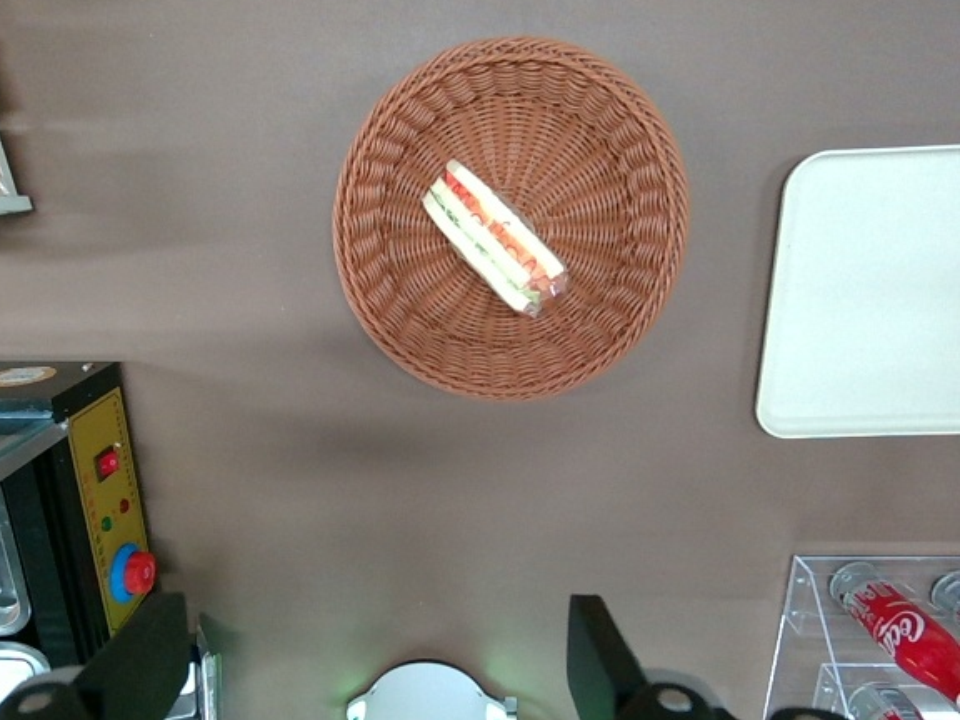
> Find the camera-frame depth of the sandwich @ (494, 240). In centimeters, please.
49.9 cm
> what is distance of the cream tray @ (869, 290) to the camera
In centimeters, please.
59.0 cm
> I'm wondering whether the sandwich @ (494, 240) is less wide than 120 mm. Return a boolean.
true
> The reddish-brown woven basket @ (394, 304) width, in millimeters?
290 mm
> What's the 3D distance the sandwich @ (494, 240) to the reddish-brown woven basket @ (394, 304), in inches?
5.0 in
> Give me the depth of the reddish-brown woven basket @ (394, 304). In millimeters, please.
588 mm
